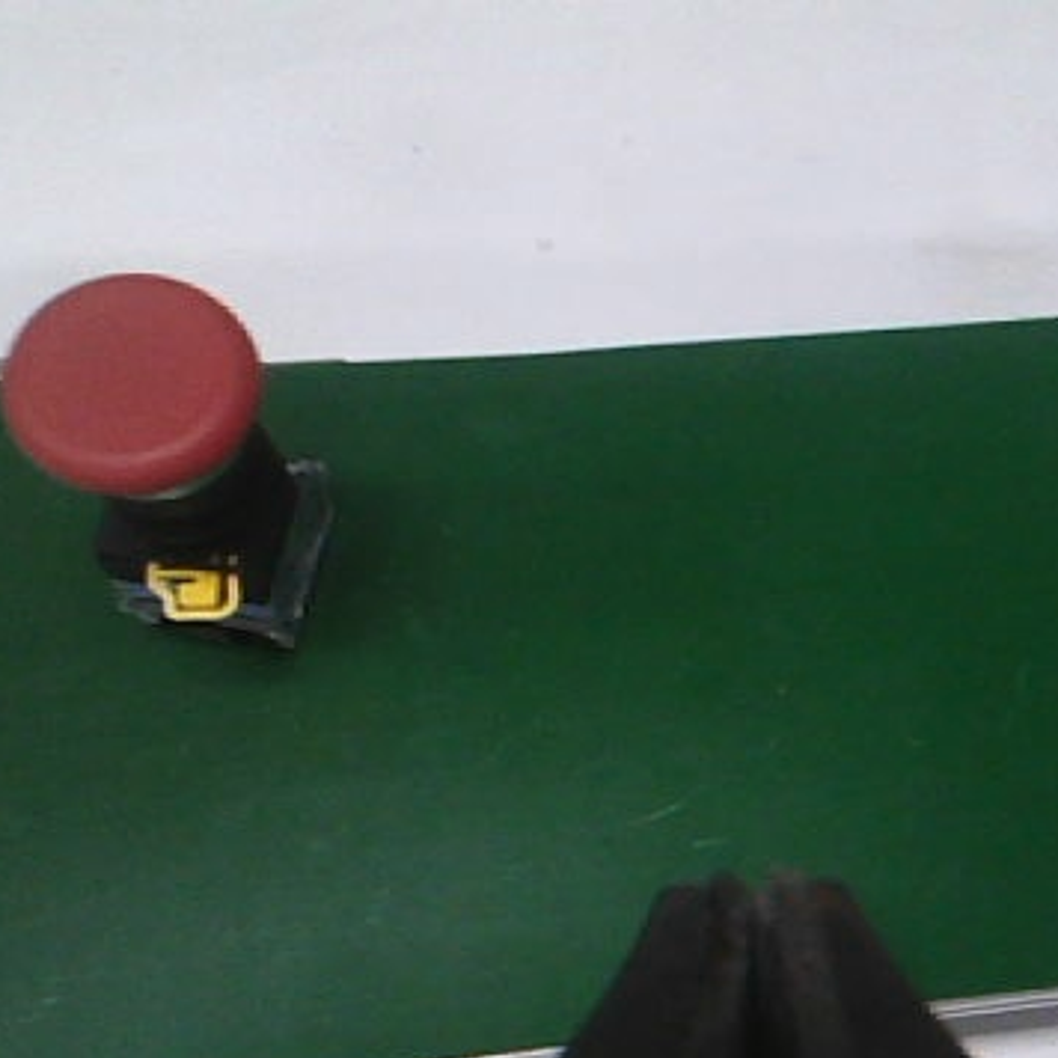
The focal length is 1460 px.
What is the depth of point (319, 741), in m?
0.284
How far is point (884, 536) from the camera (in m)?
0.311
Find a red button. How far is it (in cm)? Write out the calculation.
Location: (135, 372)
Endpoints: (130, 274), (130, 494)
Apparent size = 494 − 274 = 220 px
Real size ≈ 3.5 cm
Depth = focal length × real size ÷ apparent size = 1460 × 3.5 ÷ 220 = 23.2 cm
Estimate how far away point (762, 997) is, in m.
0.105
